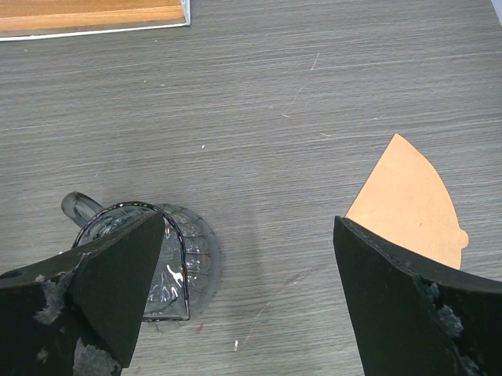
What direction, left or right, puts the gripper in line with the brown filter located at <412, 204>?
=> Confirmed: right.
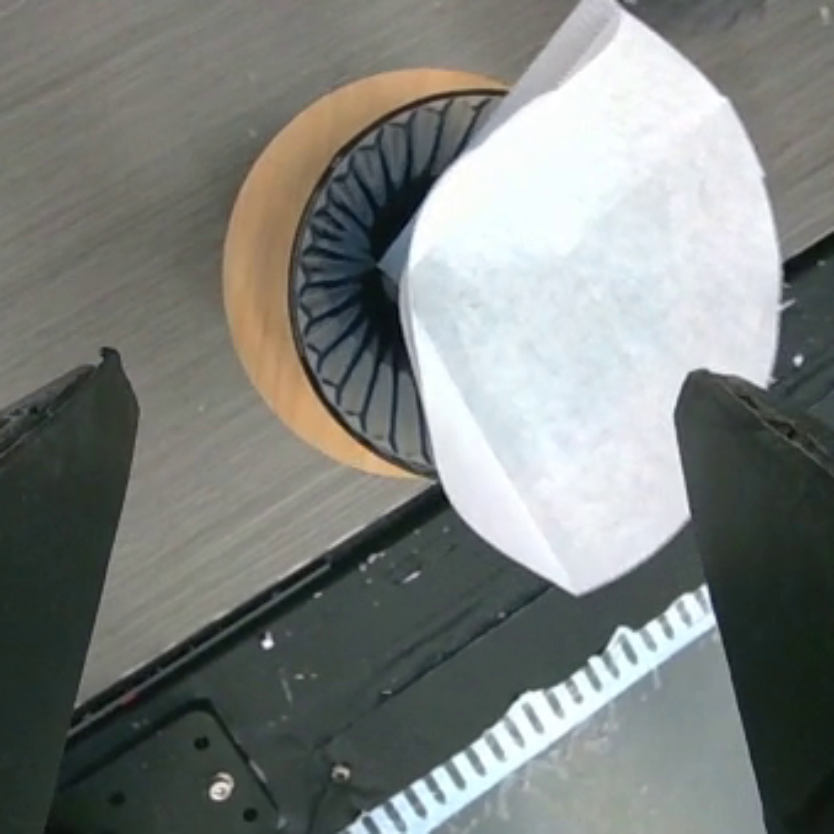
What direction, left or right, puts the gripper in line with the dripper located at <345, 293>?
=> Confirmed: left.
